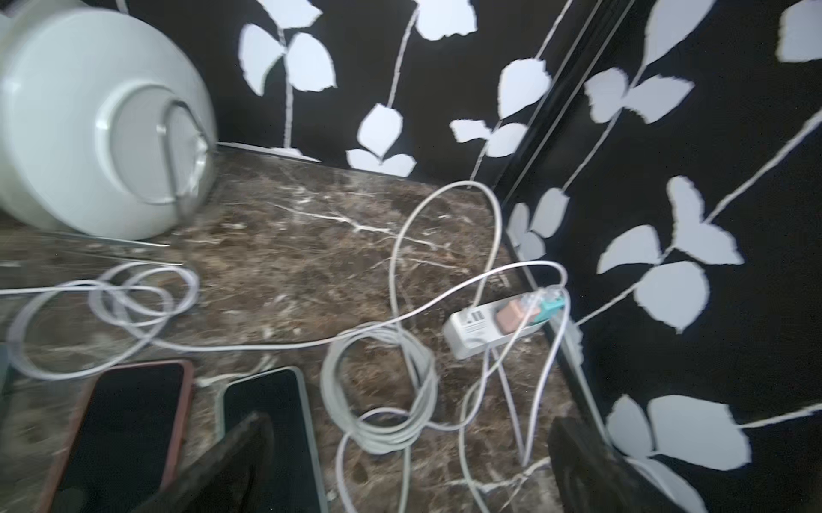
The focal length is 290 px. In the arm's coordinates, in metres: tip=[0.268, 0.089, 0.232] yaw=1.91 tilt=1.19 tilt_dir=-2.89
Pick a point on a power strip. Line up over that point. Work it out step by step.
Power strip: at (501, 328)
Spot straight below the gripper: (351, 492)
Offset right in the picture ≈ 0.169 m
Offset up in the picture ≈ 0.162 m
Picture right, in the arm's axes = (cos(yaw), sin(yaw)) = (cos(1.91), sin(1.91)) = (-0.333, 0.943)
Picture up, in the arm's axes = (-sin(yaw), cos(yaw)) = (-0.943, -0.333)
Move = offset right × picture right + offset up × picture up = 0.169 × (-0.333, 0.943) + 0.162 × (-0.943, -0.333) = (-0.209, 0.105) m
New position = tip + move = (0.268, 0.089) + (-0.209, 0.105) = (0.059, 0.194) m
Length of the move = √((-0.209)² + 0.105²) = 0.234 m
Lined up to begin with (within 0.02 m)? 0.234 ≥ 0.02, so no
